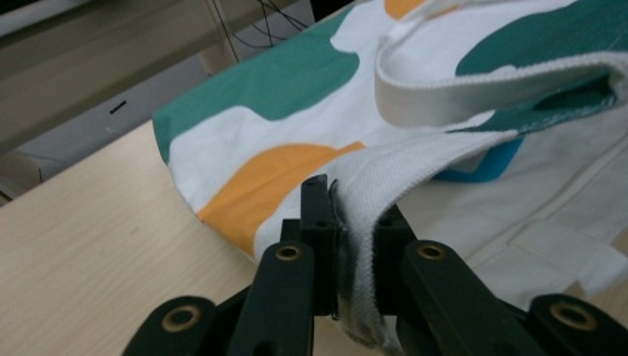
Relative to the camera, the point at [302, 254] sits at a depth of 7.1 centimetres.
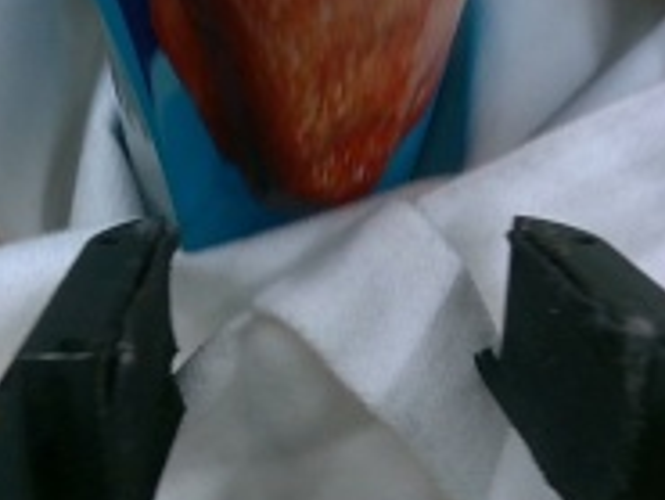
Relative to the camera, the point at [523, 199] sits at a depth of 13.2 centimetres.
